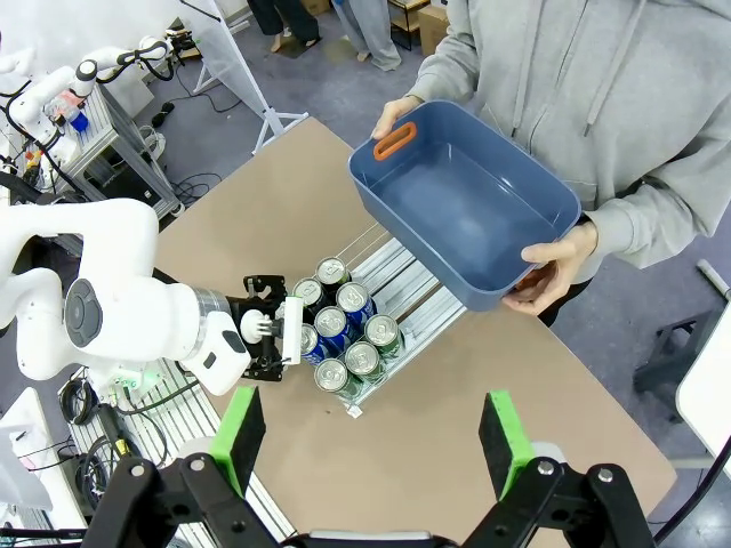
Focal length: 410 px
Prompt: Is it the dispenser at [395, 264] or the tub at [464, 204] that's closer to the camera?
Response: Going with the tub.

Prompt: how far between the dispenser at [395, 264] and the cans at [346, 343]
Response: About 20.9 cm, straight-line.

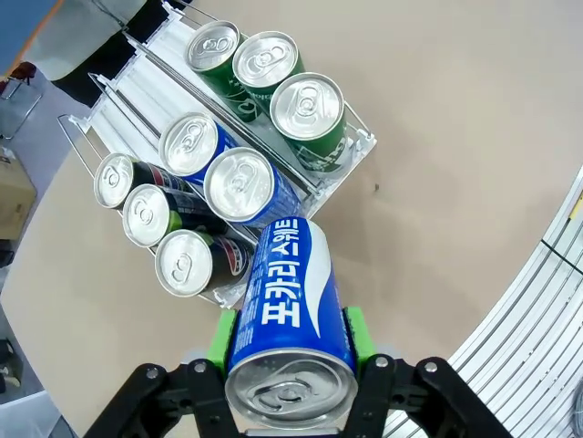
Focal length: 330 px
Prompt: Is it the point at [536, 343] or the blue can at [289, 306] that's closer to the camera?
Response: Going with the blue can at [289, 306].

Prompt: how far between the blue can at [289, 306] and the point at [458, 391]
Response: About 6.9 cm, straight-line.

